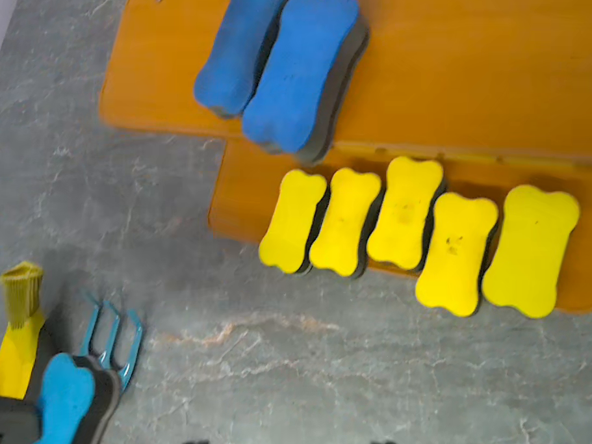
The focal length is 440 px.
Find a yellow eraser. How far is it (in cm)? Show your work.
Pixel: (538, 215)
Edge pixels: (515, 307), (546, 192)
Apparent size = √((546 − 515)² + (307 − 192)²) = 119 px
Actual size ≈ 6.7 cm
Depth = focal length × actual size ÷ apparent size = 440 × 6.7 ÷ 119 = 24.8 cm
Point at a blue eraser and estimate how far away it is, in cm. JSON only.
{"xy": [226, 80], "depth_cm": 20.8}
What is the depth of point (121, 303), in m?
0.425
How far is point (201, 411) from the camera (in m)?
0.362
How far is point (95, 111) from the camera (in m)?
0.505
